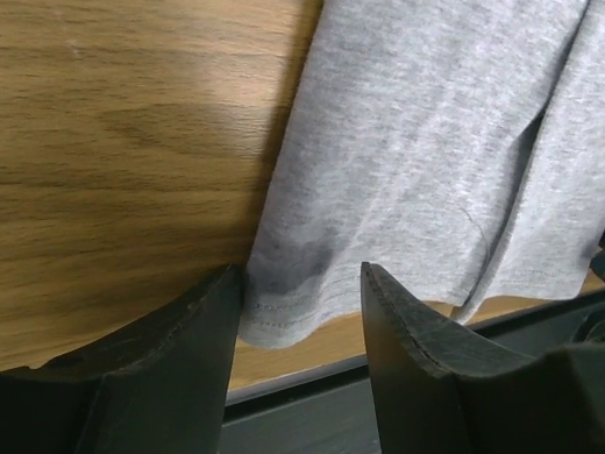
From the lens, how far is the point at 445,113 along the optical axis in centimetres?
14.4

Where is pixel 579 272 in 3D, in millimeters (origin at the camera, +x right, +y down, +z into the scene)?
(155, 26, 248)

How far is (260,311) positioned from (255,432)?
82 mm

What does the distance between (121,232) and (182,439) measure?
5.9cm

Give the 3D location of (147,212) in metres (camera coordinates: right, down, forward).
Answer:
(-0.042, -0.004, 0.124)

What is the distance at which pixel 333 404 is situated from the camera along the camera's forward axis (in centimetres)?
22.8

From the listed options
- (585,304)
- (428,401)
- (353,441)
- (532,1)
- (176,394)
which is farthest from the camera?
(585,304)

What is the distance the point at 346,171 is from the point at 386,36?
1.53 inches

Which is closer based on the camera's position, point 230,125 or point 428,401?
point 428,401

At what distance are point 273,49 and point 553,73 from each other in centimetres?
10.6

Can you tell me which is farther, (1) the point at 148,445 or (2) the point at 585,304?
(2) the point at 585,304

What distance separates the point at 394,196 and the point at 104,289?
9.6cm

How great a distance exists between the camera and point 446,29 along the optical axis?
0.13 metres

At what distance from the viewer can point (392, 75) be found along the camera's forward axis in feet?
0.41

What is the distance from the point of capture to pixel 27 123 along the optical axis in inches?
3.89

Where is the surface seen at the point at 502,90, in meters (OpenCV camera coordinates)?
(0.068, -0.046, 0.151)

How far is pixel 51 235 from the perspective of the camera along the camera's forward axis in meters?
0.12

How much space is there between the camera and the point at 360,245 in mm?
164

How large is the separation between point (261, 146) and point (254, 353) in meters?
0.09

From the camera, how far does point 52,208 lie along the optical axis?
11.1 cm

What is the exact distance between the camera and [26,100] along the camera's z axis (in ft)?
0.32

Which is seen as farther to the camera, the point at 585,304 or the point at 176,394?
the point at 585,304

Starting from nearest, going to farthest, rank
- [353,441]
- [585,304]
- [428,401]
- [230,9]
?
[428,401] < [230,9] < [353,441] < [585,304]
